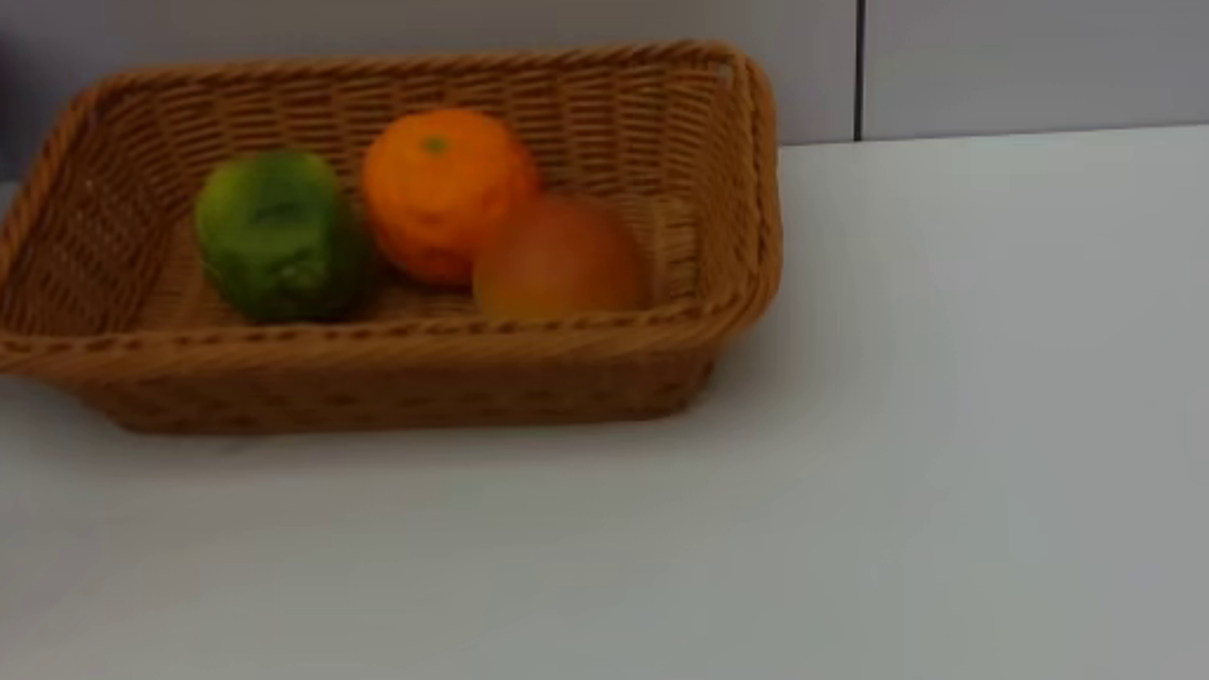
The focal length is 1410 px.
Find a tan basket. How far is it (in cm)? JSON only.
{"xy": [88, 300], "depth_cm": 56.6}
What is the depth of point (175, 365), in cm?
48.5
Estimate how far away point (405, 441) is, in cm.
54.6
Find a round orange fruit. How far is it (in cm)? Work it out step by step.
Position in the image: (450, 172)
Edges: (387, 255), (494, 118)
Size in pixels = √((494 − 387)² + (255 − 118)²) = 174 px
Real size ≈ 7.0 cm
Distance = focal length × real size / size in pixels = 1410 × 7.0 / 174 = 56.7 cm
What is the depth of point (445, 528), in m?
0.513
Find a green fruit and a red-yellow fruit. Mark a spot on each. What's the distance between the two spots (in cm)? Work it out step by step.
Green fruit: at (288, 248), depth ≈ 53.8 cm
Red-yellow fruit: at (563, 255), depth ≈ 51.8 cm
Difference in the image plane ≈ 10.6 cm
Depth difference = 53.8 − 51.8 = 2.0 cm
Straight-line distance = √(difference in the image plane² + depth difference²) = √(10.6² + 2.0²) = 10.8 cm
